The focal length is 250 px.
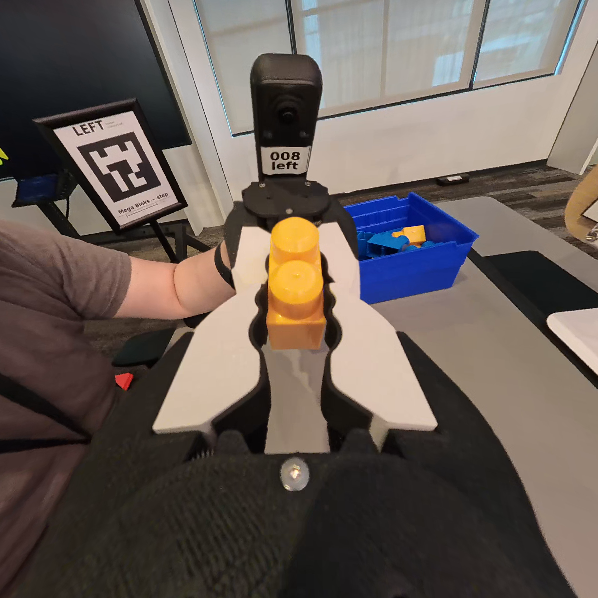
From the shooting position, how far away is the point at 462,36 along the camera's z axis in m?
2.09

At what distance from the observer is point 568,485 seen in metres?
0.23

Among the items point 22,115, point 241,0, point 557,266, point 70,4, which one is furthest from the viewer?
point 241,0

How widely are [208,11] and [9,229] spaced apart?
2756 millimetres

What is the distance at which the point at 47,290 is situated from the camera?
1.061 ft

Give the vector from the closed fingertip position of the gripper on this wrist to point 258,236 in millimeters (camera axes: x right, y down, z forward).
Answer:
(-29, -40, 42)

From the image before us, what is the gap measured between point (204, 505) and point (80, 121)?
951 millimetres

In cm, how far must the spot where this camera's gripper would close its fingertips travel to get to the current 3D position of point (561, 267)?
53.7

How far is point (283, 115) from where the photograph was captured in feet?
0.54

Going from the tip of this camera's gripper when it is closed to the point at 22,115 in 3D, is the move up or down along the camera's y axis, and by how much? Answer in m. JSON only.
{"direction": "up", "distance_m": 0.823}

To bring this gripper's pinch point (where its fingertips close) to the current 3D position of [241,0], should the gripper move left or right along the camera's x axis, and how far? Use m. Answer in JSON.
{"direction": "left", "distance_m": 0.444}

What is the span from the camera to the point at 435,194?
2.53m

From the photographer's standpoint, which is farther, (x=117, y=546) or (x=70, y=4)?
(x=70, y=4)

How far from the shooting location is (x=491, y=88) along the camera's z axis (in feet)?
7.38

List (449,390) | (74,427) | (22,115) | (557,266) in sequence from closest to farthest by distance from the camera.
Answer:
(449,390) → (74,427) → (557,266) → (22,115)

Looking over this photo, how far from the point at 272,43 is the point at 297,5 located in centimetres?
30.0

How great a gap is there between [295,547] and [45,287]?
433 millimetres

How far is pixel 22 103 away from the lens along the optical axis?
3.629 ft

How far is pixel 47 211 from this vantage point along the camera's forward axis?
60.30 inches

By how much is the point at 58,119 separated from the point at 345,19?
2.48m

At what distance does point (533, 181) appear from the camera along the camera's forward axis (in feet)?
7.79

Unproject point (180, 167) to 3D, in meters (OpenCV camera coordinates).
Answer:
(-1.135, -1.267, 2.409)

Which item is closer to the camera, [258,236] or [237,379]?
[237,379]

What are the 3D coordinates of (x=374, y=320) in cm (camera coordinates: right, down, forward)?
(3.0, 0.9, 9.9)

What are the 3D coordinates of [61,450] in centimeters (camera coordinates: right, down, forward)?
(-29.2, 18.6, 30.8)

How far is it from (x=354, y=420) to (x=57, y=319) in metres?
0.42

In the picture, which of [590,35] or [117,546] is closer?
[117,546]
